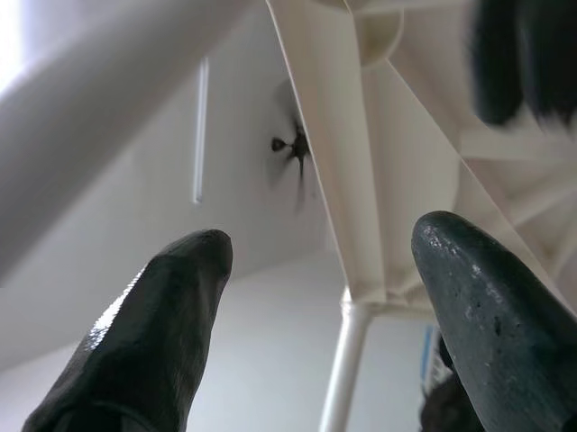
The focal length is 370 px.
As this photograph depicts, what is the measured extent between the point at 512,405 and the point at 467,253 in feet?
0.091

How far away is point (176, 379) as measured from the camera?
0.210 feet

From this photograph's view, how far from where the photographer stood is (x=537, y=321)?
0.058 meters

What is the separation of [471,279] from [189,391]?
0.058 metres

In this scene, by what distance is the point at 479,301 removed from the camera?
0.068 meters

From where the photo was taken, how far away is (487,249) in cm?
7.3

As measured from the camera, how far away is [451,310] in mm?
78

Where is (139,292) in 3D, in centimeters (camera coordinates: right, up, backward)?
(-2.7, -1.4, -6.6)

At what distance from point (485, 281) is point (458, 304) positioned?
10 mm

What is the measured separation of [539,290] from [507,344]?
0.037 ft

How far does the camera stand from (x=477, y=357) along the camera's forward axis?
2.70 inches

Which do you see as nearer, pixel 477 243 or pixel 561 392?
pixel 561 392

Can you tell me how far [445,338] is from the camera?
0.082 meters

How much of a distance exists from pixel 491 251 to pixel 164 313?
0.063 m

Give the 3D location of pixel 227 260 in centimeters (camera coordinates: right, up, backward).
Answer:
(-1.7, -1.2, -9.8)

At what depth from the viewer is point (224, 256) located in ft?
0.317

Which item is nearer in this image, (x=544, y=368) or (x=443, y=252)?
(x=544, y=368)

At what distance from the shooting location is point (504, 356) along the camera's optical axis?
6.1 cm

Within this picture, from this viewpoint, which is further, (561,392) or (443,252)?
(443,252)

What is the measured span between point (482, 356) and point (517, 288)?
0.047 ft

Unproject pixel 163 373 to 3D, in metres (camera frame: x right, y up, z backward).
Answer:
(-0.021, -0.026, -0.061)
